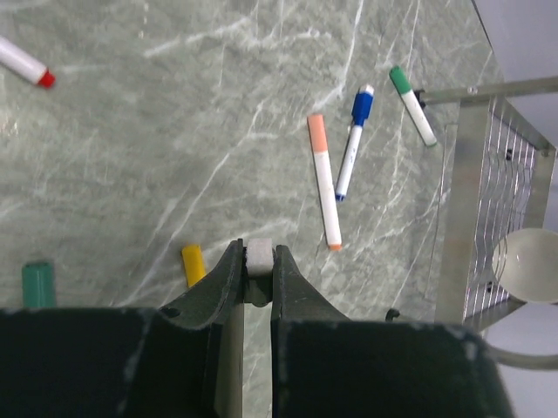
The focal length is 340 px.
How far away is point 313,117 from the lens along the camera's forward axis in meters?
0.28

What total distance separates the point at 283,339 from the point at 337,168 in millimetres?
293

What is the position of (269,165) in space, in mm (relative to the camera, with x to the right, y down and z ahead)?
(-6, -36, 263)

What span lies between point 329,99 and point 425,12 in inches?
8.20

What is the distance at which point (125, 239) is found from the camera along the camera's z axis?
0.645ft

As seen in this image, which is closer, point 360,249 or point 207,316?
point 207,316

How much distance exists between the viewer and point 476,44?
49.9cm

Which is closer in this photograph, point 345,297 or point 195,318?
point 195,318

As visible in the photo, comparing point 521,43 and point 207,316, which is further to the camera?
point 521,43

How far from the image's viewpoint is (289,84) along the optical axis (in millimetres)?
267

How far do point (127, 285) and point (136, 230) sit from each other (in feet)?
0.11

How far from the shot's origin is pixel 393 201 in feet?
1.28

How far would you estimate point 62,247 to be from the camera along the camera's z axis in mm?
176

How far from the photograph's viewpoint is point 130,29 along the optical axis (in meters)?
0.19

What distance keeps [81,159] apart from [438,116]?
16.40 inches

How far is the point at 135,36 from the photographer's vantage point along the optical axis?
0.617ft

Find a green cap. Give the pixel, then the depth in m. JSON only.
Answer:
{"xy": [37, 284], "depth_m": 0.163}

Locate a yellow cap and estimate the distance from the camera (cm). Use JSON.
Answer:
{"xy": [191, 265], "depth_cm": 21.9}

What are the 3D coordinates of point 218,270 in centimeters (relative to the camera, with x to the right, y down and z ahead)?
(-1.9, 1.9, 10.9)
